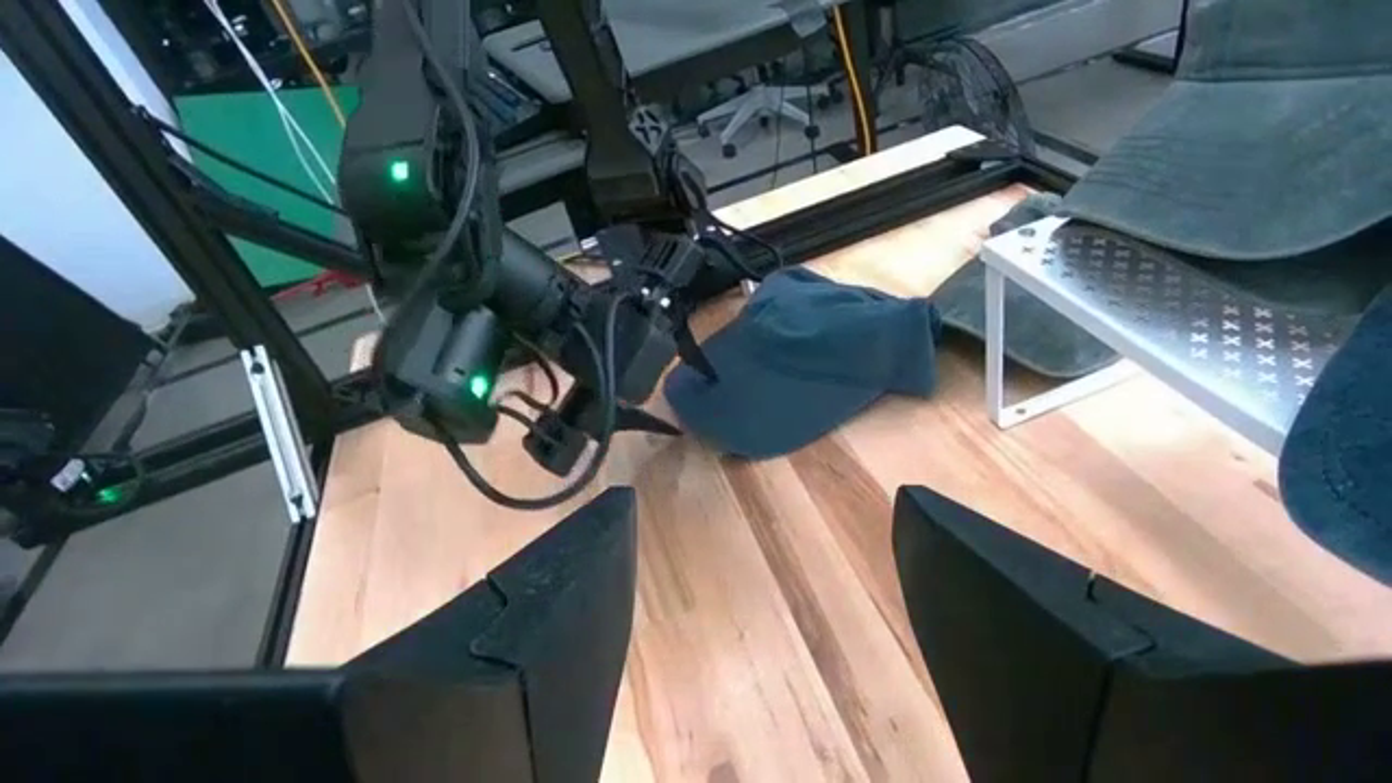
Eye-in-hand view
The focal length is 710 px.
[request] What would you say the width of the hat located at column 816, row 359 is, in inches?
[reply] Around 8.0 inches, I'd say.
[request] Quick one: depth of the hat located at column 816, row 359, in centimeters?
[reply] 49.8 centimeters from the camera.
